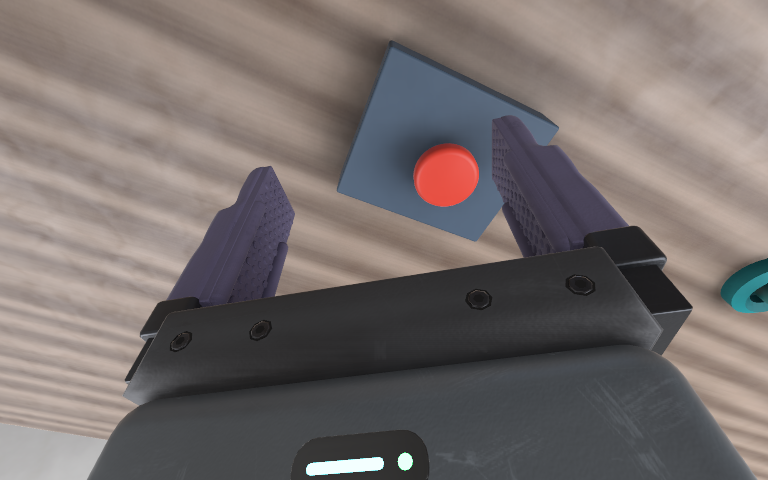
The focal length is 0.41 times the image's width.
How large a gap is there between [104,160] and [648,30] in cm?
43.2

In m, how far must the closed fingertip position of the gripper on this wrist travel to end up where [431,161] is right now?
0.076

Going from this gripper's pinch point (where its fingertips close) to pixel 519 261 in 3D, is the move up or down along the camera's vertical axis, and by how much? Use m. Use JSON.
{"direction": "down", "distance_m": 0.035}

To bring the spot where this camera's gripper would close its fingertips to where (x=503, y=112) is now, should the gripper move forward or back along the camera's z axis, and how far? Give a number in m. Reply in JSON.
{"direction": "forward", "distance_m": 0.077}

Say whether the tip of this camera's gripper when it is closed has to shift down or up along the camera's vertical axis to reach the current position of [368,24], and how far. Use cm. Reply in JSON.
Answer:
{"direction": "up", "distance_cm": 11.5}

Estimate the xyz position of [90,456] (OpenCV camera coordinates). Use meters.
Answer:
(-1.493, 1.101, 1.696)

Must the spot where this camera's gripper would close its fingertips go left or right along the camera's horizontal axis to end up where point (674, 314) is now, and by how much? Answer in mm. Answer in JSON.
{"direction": "right", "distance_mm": 55}

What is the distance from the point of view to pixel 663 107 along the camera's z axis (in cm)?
25.8

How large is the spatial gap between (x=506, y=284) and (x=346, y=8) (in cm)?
23.2

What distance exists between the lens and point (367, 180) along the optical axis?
25.8cm

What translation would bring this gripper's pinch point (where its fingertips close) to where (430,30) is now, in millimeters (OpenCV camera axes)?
(32, -112, 78)

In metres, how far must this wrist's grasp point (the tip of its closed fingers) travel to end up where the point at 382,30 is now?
0.137

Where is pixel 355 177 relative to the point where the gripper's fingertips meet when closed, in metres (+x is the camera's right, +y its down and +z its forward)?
(-0.022, -0.017, 0.106)

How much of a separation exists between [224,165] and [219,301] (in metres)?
0.231

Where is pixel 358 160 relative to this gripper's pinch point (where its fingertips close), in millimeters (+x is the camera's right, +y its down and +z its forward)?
(-19, -28, 98)

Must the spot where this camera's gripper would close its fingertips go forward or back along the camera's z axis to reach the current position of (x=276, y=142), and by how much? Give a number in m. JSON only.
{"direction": "forward", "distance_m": 0.126}

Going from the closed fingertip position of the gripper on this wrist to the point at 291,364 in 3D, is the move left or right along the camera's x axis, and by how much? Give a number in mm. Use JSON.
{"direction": "left", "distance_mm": 16}

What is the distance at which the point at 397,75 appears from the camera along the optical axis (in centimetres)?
21.4

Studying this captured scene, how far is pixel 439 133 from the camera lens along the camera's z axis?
23.6 centimetres

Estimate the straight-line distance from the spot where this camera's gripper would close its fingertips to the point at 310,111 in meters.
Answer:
0.143
